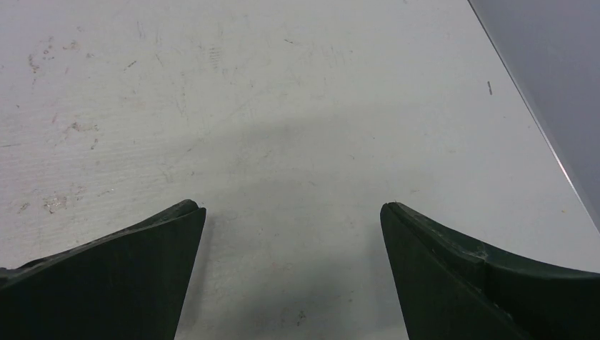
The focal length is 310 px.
### Taking 30 centimeters as the threshold, is point (145, 163) beyond it from the camera?
No.

### Point (581, 21) or point (121, 288): which one is nearer the camera?
Point (121, 288).

### How far is point (231, 201) from where the picture was taken? [cm] A rough figure will do.
About 18 centimeters.

### Point (266, 156) closer than 10 centimeters to the lens?
No.

### Estimate the distance that separates point (121, 288) and point (489, 91). [cm] A rough figure will do.
About 28 centimeters.

### Is point (106, 57) nearer the camera than point (489, 91) is?
Yes.

### I'd like to know the distance between point (266, 156) and point (231, 201). [cm] A rough figure will do.
About 3 centimeters.

